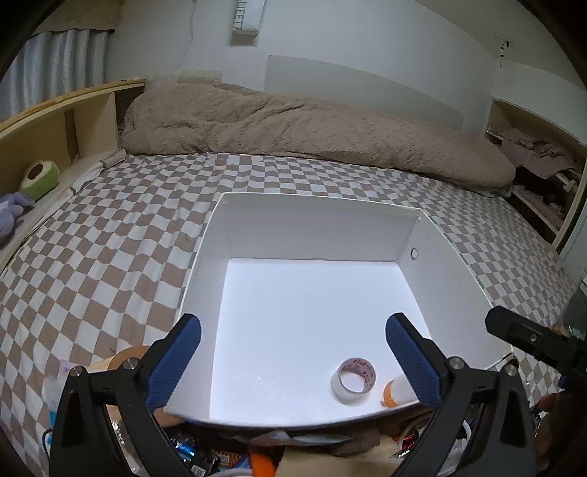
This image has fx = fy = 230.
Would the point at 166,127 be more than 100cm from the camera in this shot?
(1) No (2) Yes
1
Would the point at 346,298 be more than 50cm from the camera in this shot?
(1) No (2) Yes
1
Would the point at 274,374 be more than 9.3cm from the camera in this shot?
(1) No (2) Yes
2
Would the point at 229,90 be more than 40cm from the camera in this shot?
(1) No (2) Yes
2
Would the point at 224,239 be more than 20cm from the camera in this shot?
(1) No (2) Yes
2
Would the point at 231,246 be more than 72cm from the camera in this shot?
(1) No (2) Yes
1
